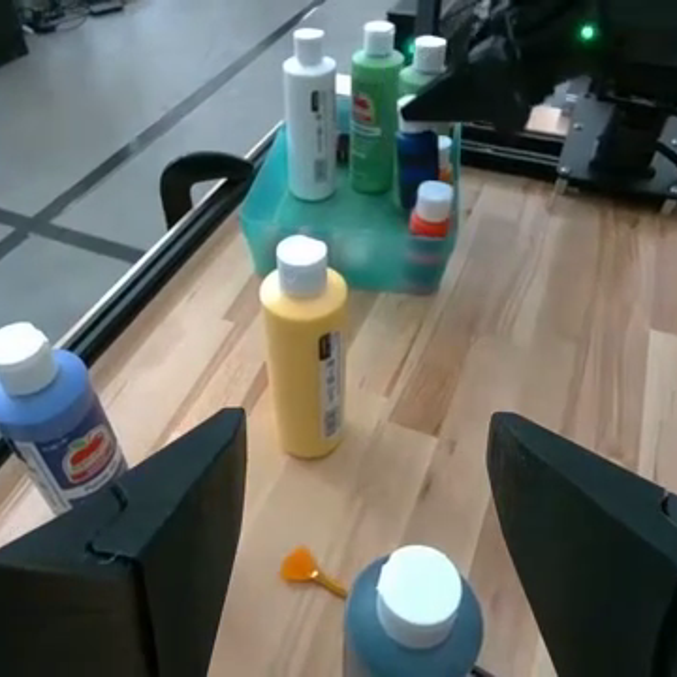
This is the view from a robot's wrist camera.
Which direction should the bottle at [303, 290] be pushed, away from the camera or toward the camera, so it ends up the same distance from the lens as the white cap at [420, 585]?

toward the camera

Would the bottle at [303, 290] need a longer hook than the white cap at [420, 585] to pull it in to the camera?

yes

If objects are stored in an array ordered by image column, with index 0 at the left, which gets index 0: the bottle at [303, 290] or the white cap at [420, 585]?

the bottle

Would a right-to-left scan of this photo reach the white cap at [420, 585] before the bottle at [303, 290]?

yes

